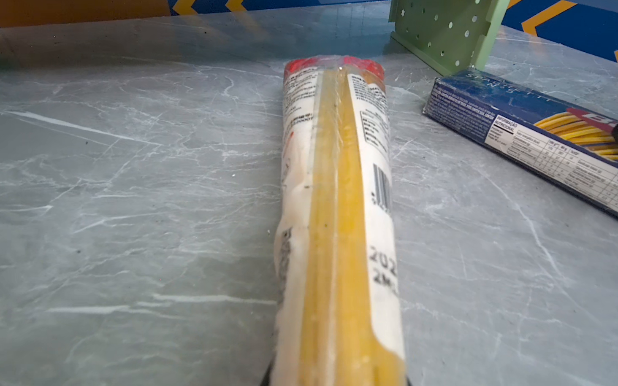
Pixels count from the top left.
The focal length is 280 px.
Question: Depth to the point at (x=466, y=262), please. (Unit: inches) Format: JSON
Answer: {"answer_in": 5.9}

Question: Could you figure out which of the point at (x=562, y=127) and the point at (x=191, y=357) is farther away? Format: JSON
Answer: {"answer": "point at (x=562, y=127)"}

Question: is the camera less than 2 in away from the point at (x=250, y=370)
Format: JSON
Answer: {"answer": false}

Question: Could you check if the point at (x=503, y=73) is closer to the camera than 20 in? Format: JSON
Answer: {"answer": true}

Question: What's the depth of the point at (x=507, y=228) in this frame? (Unit: inches) Format: JSON
Answer: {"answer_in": 6.5}

Question: what is distance of the point at (x=125, y=129) to the camera
(Unit: inches) Format: JSON
Answer: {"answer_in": 9.1}

